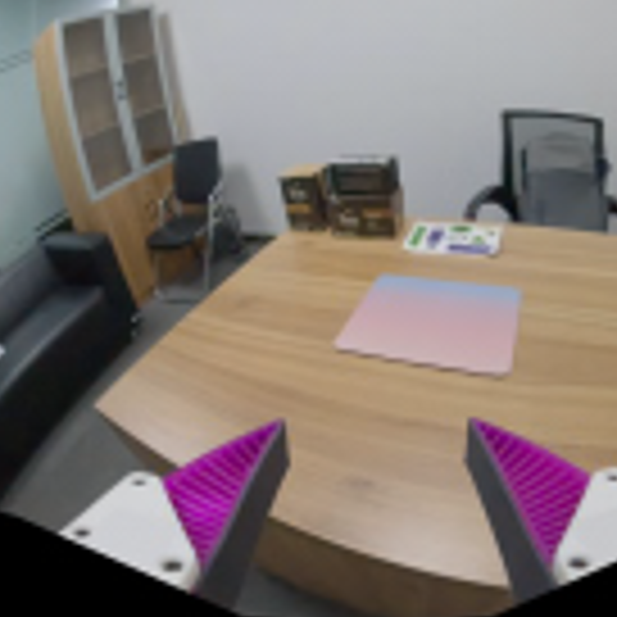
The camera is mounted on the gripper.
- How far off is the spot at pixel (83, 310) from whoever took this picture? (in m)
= 1.708
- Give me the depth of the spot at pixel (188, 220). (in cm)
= 241.8
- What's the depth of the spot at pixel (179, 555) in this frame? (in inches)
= 2.9
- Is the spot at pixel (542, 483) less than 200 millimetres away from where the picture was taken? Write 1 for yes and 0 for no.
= 1
